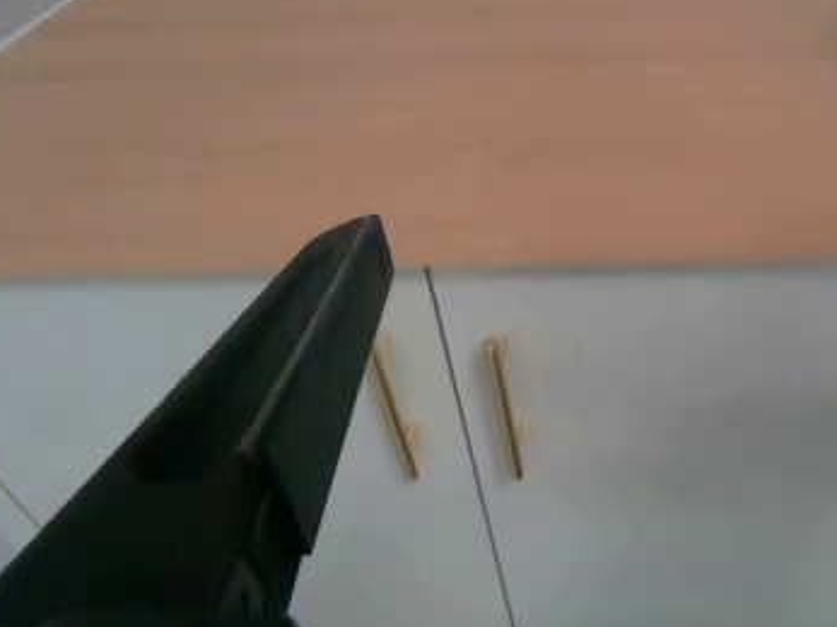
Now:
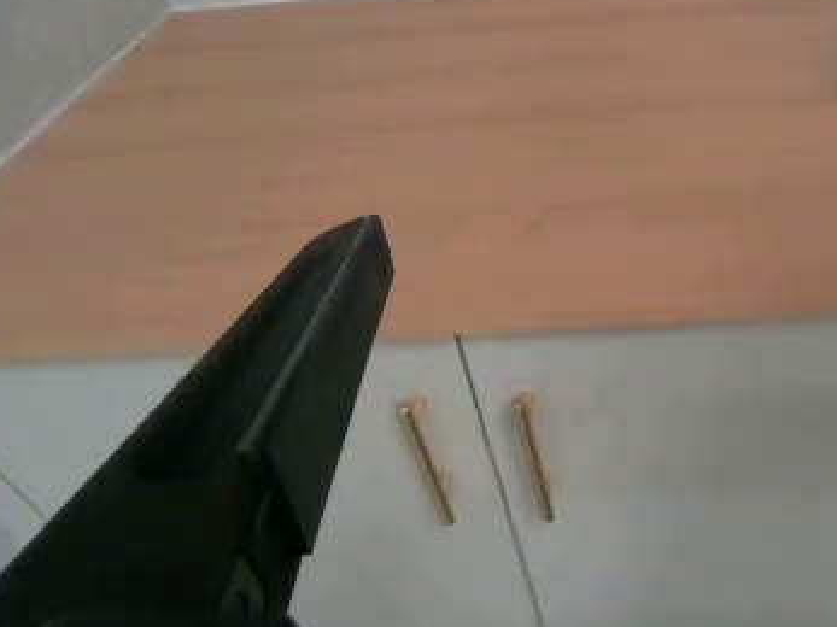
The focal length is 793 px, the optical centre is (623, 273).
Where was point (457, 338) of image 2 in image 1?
[427, 272]
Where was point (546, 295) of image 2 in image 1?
[524, 228]
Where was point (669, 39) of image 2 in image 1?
out of view
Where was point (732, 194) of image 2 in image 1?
[723, 139]
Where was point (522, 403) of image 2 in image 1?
[494, 347]
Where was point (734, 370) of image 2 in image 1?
[719, 320]
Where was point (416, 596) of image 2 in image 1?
[377, 563]
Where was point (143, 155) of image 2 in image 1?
[105, 84]
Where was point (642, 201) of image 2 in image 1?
[629, 143]
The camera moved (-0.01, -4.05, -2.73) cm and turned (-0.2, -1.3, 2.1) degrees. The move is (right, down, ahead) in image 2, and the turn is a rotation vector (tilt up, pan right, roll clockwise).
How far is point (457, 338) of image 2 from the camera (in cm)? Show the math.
Match in image 1: (427, 272)
Lens distortion: small
With the camera's turn undone = (427, 272) rotated by (0.2, 1.3, -2.1) degrees = (446, 276)
Disparity in y = 276 - 338 = -62 px
Pixels from centre = 276 - 273 = 3 px
Depth = (focal length · move down - pixels from centre · move ahead) / disparity = (793 · (-4.05) - 3 · (-2.73)) / (-62) = (-3211.65 - (-8.19)) / (-62) = -3203.46 / (-62) = 51.7 cm
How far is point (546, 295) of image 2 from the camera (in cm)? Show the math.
Match in image 1: (524, 228)
Lens distortion: small
With the camera's turn undone = (524, 228) rotated by (0.2, 1.3, -2.1) degrees = (541, 229)
Disparity in y = 229 - 295 = -66 px
Pixels from centre = 229 - 273 = -44 px
Depth = (focal length · move down - pixels from centre · move ahead) / disparity = (793 · (-4.05) - (-44) · (-2.73)) / (-66) = (-3211.65 - 120.12) / (-66) = -3331.77 / (-66) = 50.5 cm
